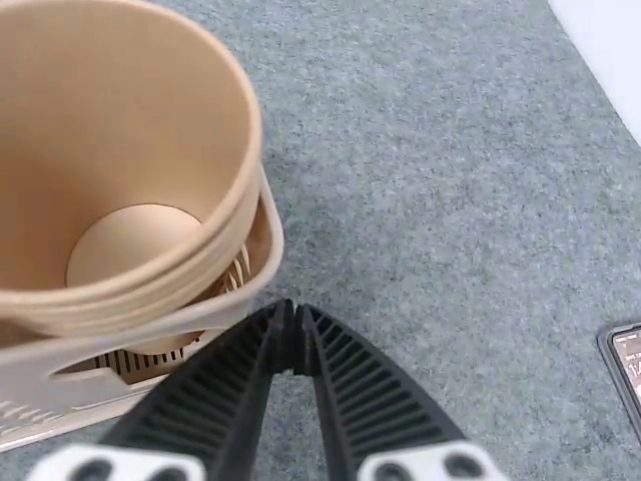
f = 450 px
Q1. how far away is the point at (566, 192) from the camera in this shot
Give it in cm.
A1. About 37.0 centimeters.

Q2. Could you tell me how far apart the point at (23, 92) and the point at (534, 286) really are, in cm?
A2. About 31.8 centimeters.

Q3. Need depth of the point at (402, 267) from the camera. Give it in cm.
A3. About 30.8 centimeters.

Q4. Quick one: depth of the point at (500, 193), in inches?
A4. About 13.9 inches.

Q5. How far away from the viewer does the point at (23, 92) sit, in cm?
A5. About 12.5 centimeters.

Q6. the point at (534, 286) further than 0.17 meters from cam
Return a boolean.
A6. True

